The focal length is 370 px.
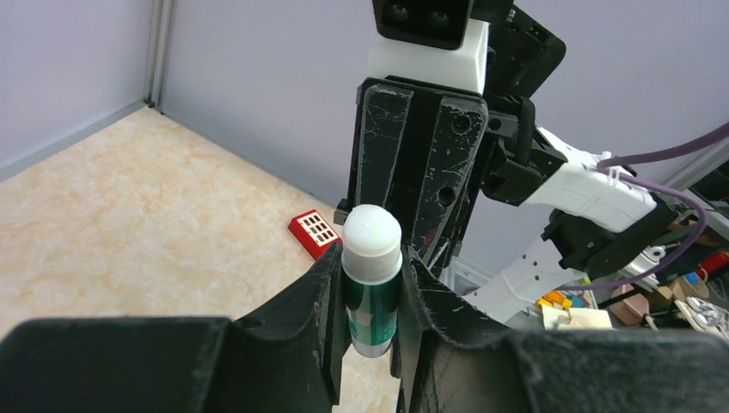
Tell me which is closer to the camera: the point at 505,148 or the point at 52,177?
the point at 505,148

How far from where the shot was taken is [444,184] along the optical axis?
171 mm

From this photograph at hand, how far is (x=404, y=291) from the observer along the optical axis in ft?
0.370

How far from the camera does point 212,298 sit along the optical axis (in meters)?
0.588

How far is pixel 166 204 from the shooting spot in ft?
2.180

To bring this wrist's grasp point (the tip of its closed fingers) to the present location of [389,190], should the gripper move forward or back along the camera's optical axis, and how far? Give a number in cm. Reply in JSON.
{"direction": "forward", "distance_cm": 2.7}

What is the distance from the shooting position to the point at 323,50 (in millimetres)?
726

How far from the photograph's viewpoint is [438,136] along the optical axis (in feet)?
0.547

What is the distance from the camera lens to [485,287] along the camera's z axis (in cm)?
58.0

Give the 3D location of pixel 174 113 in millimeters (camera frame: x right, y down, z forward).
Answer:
(-462, -221, 873)

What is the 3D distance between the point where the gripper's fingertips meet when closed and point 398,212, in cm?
3.5

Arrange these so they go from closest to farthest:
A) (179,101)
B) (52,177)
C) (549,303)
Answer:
(52,177)
(179,101)
(549,303)

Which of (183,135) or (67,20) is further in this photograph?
(183,135)

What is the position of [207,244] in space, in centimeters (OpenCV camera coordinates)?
(-28.5, 6.7, 64.8)

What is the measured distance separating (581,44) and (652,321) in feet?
8.227

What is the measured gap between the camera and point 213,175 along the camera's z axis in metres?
0.765

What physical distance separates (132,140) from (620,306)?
9.093 feet

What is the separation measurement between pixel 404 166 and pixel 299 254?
58.8 centimetres

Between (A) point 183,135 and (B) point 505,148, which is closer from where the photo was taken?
(B) point 505,148

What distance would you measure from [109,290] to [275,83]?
0.493 m

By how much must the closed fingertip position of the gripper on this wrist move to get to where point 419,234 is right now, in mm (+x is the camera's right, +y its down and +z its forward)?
(23, -6, 26)

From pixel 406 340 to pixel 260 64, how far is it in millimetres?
778

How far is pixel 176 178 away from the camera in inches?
28.18

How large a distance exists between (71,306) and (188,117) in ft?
1.693

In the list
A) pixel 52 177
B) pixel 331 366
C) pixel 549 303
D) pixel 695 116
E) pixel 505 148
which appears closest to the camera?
pixel 331 366

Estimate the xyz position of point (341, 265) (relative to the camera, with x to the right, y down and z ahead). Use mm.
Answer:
(-9, 19, 120)

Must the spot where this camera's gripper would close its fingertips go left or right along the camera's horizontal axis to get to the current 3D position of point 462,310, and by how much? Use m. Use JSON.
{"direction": "right", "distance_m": 0.021}
